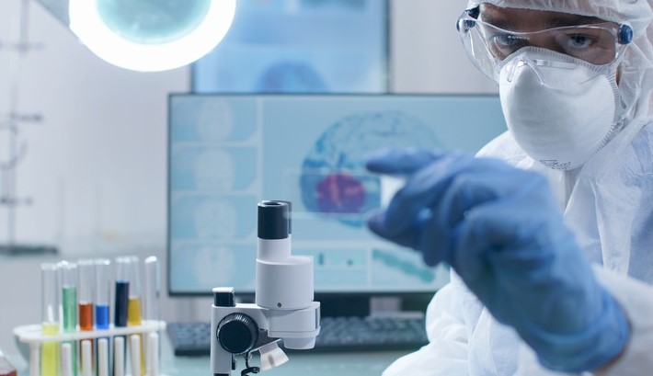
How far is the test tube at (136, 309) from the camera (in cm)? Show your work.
Edge pixels: (134, 256), (141, 375)
Real size ~ 17.0 cm
Size in the image = sqrt((141 - 134)**2 + (375 - 256)**2) = 119 px
Focal length ~ 800 px
Distance = focal length * real size / size in the image = 800 * 17.0 / 119 = 114.3 cm
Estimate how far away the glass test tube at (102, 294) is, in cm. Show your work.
Edge pixels: (102, 258), (102, 329)
Real size ~ 9.9 cm
Size in the image = 329 - 258 = 71 px
Distance = focal length * real size / size in the image = 800 * 9.9 / 71 = 111.5 cm
